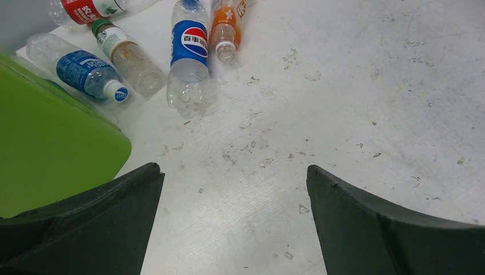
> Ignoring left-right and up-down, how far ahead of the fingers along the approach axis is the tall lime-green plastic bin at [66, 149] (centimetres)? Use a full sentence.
Along where the gripper points, the separation between its tips and the tall lime-green plastic bin at [66, 149] is 8.9 centimetres.
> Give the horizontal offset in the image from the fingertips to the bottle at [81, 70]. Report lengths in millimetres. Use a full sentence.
Centering the tool tip on the bottle at [81, 70] calls for a sideways translation of 246 millimetres left.
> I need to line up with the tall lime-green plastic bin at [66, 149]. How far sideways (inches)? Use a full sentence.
The lateral move that lines the hand up with the tall lime-green plastic bin at [66, 149] is 7.8 inches left.
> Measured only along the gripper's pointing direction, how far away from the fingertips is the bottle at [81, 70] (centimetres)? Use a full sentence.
In the pointing direction, the distance still to close between the jaws and the bottle at [81, 70] is 24.1 centimetres.
